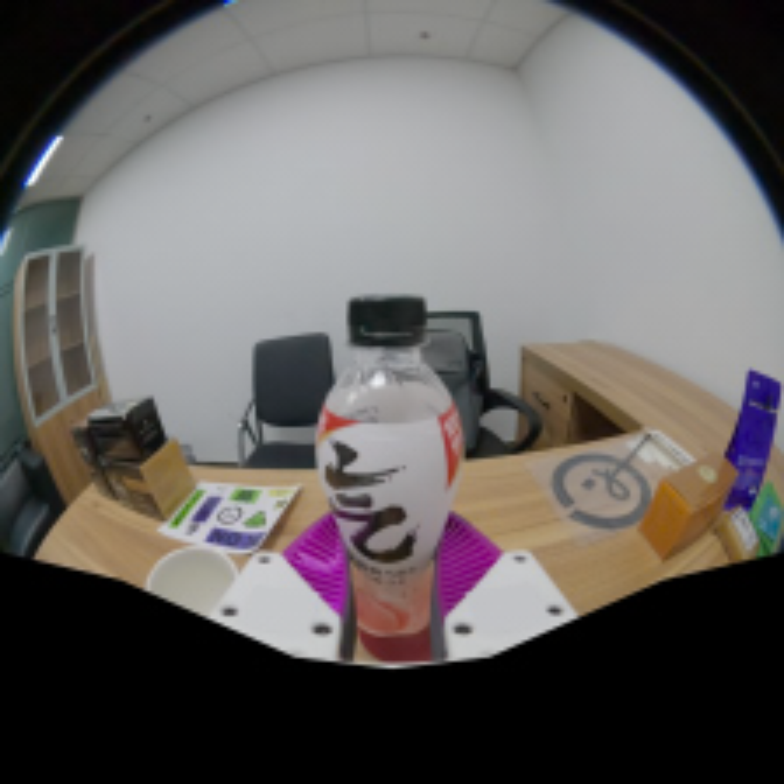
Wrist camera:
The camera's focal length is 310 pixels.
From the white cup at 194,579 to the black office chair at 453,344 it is 947 mm.
